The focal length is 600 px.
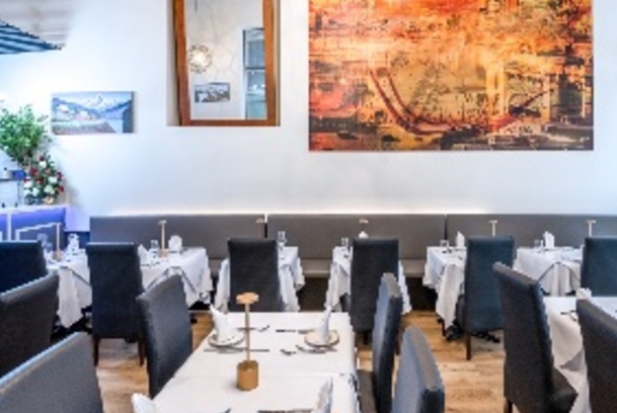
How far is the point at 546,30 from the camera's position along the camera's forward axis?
691cm

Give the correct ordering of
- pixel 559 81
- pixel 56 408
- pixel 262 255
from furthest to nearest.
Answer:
pixel 559 81, pixel 262 255, pixel 56 408

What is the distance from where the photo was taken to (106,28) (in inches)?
291

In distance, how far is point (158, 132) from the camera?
733cm

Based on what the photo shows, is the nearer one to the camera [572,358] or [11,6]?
[572,358]

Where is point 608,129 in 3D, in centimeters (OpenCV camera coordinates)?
(357, -93, 691)

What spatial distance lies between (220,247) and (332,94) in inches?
88.1

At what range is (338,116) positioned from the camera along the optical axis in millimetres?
7123

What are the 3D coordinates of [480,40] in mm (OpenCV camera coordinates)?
(2027, -1943, 6969)

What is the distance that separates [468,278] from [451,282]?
1.21 ft

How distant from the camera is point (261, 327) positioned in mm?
2741

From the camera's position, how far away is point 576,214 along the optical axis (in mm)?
6879

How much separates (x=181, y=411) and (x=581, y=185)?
6.40 m

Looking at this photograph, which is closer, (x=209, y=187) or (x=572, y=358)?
(x=572, y=358)

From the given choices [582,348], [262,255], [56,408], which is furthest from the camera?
[262,255]

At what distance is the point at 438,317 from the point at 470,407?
7.73 ft

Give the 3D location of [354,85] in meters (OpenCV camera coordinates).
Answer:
(0.55, -1.42, 7.08)

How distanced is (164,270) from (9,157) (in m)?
3.56

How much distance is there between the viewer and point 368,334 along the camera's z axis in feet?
17.4

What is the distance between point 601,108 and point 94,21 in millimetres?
6111

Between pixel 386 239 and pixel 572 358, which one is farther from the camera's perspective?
pixel 386 239

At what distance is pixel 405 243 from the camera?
6928 millimetres

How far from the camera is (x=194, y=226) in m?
7.14
